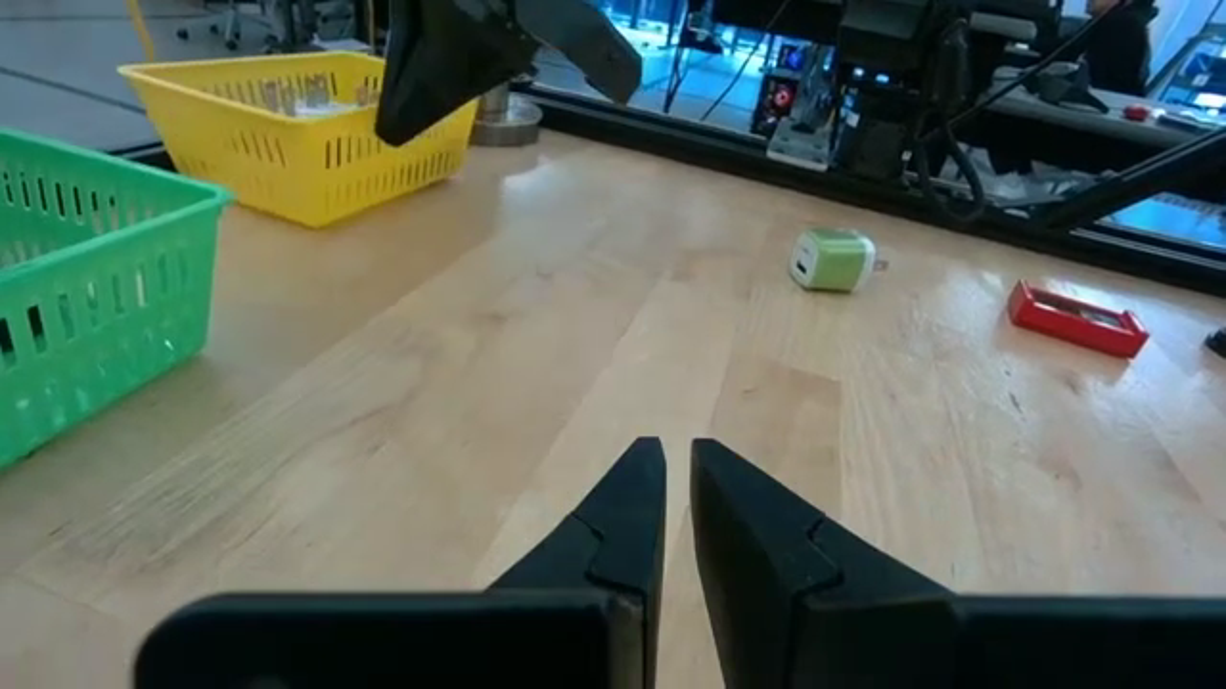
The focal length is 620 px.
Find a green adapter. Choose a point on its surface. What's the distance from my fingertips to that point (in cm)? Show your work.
Where the fingertips would meet: pixel (675, 460), depth ≈ 11.0 cm
Green adapter: pixel (832, 259), depth ≈ 33.2 cm
Forward = object depth − fingertip depth = 33.2 − 11.0 = 22.2 cm
Right of the fingertips ≈ 10.5 cm
Down from the fingertips ≈ -6.9 cm
Distance = √(forward² + right² + down²) = √(22.2² + 10.5² + (-6.9)²) = 25.5 cm
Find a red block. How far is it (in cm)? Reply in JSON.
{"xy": [1077, 318], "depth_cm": 33.8}
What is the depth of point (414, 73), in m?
0.28
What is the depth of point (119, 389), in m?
0.19
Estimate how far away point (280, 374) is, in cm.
21.4
